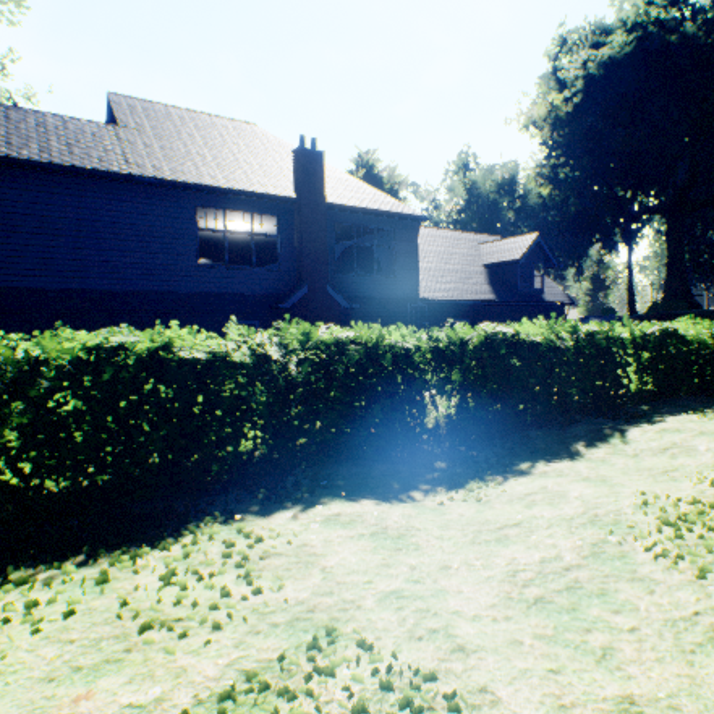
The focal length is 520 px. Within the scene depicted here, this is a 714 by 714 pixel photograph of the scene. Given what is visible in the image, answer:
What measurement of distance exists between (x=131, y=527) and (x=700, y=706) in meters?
5.98

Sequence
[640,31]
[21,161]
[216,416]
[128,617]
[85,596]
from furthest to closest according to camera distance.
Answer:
[640,31] → [21,161] → [216,416] → [85,596] → [128,617]

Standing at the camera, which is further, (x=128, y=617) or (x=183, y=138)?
(x=183, y=138)

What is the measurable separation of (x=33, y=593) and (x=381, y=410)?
5735mm

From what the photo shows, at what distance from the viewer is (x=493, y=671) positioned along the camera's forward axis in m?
3.43

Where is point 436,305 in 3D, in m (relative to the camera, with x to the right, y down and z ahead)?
(3.62, -2.29, 22.69)

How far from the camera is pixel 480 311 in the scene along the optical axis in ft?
78.8

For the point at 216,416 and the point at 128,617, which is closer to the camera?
the point at 128,617

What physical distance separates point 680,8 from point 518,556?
154 feet

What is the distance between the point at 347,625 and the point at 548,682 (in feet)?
5.04

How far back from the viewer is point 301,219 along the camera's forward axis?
61.7 feet

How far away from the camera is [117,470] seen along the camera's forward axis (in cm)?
742

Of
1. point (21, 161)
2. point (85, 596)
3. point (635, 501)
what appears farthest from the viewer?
point (21, 161)

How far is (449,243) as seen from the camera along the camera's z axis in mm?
27782

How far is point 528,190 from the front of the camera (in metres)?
69.1

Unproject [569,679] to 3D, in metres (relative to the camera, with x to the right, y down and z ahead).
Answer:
(1.46, 2.20, 3.38)

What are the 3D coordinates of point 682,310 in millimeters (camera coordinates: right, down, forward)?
(26113, -3760, 38620)

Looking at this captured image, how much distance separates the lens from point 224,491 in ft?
25.1

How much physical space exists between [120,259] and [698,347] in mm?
18587

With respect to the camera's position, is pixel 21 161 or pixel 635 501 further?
pixel 21 161

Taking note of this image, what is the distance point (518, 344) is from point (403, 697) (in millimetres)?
9287

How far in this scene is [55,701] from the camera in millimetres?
3578

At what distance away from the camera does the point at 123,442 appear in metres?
7.63
